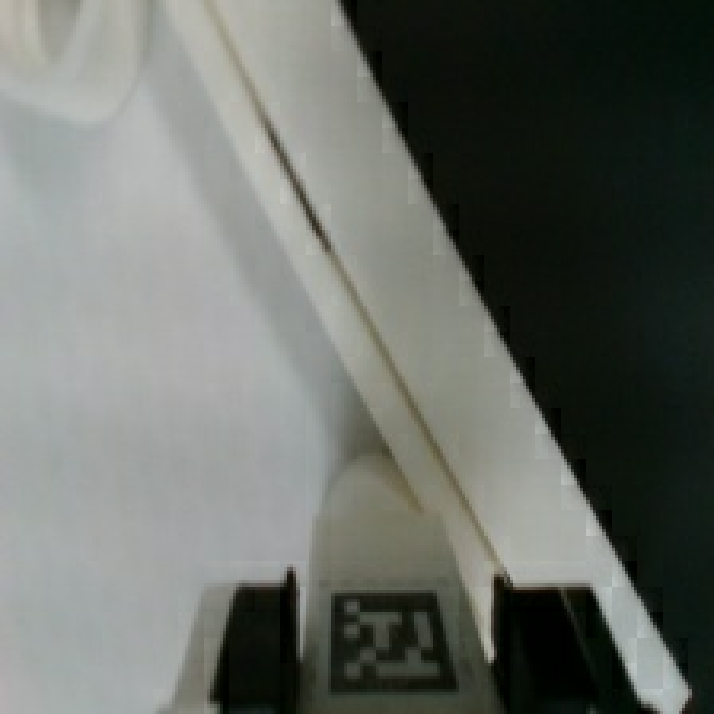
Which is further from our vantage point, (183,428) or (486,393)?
(183,428)

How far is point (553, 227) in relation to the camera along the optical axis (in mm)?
141

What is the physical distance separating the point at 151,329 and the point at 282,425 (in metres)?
0.04

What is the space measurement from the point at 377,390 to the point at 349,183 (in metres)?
0.03

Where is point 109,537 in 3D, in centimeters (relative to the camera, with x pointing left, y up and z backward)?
(7.3, -3.0, -14.7)

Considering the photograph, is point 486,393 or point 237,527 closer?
point 486,393

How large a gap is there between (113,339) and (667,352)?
0.16m

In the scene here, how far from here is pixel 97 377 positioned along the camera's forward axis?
143 mm

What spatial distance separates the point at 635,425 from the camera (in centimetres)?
14.7

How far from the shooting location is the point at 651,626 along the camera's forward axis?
0.12 metres

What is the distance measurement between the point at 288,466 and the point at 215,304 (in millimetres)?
33

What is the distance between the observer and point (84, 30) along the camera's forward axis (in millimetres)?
131

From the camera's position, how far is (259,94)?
113mm

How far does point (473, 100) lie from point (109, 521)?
0.404 ft

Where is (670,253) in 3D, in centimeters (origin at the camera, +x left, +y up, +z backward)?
(-8.7, 1.6, -14.3)

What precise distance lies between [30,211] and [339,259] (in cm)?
9.0

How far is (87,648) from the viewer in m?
0.15

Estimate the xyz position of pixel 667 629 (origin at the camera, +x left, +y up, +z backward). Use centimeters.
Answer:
(-9.2, -4.7, -15.2)

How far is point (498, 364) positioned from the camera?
117 mm

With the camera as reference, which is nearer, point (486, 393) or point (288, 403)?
point (486, 393)

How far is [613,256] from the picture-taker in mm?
142
